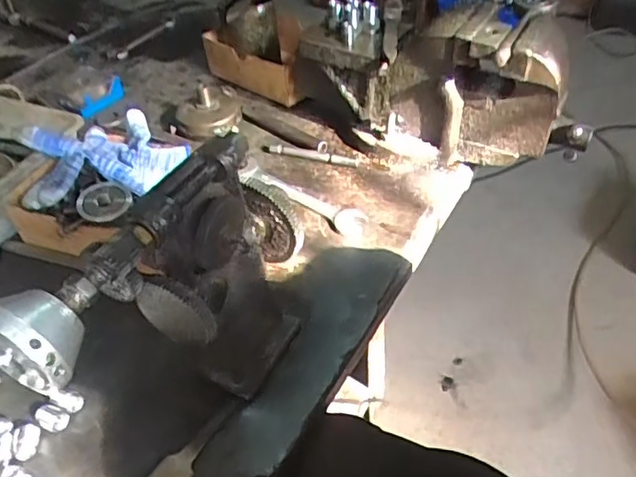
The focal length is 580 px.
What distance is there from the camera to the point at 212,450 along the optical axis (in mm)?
407

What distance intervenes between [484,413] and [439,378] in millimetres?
109

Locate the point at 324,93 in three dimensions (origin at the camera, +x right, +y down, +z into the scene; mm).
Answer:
(8, -172, 685)

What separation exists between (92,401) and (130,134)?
11.20 inches

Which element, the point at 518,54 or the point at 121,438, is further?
the point at 518,54

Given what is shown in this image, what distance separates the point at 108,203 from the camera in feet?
1.780

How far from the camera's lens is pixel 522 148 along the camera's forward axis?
1.999ft

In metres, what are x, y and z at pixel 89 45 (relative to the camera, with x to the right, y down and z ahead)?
(-0.349, -0.295, 0.908)

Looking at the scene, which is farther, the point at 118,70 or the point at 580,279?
the point at 580,279

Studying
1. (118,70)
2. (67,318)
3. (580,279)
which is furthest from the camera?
(580,279)

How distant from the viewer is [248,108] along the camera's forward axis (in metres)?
0.737

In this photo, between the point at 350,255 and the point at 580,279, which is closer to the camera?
the point at 350,255

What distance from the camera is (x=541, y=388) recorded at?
3.619 feet

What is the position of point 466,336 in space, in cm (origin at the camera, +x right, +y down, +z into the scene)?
(30.1, 19.8, 115.3)

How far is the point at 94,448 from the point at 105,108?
1.534ft

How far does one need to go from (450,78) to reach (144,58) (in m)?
0.500

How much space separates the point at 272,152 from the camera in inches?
26.73

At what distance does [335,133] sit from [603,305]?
0.857 m

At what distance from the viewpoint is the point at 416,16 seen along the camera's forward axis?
29.59 inches

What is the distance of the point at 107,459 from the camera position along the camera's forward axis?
16.31 inches

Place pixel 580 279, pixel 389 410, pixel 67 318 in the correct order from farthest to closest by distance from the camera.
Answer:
pixel 580 279, pixel 389 410, pixel 67 318

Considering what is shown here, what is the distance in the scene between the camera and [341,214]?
0.589 meters

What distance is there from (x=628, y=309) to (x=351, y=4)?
971mm
